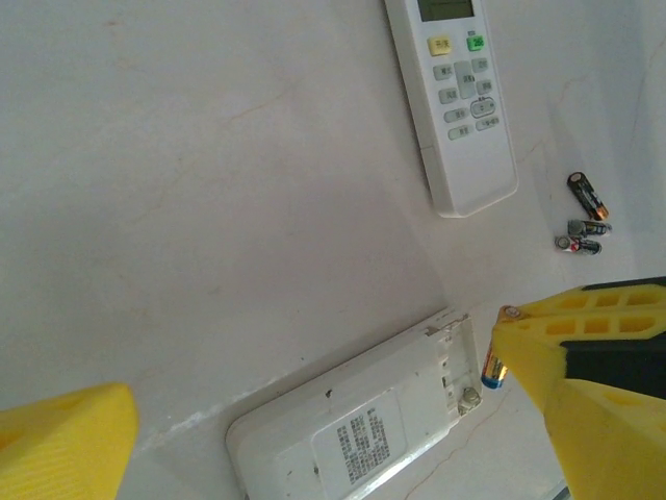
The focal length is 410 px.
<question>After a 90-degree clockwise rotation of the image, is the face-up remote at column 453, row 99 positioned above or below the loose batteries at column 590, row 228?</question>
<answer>above</answer>
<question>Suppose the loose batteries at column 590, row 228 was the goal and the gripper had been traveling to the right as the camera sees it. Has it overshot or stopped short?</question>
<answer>stopped short</answer>
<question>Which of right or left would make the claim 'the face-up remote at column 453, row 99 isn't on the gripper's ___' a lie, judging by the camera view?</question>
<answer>right</answer>
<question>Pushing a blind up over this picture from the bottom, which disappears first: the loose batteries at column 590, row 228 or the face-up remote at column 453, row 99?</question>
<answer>the loose batteries</answer>
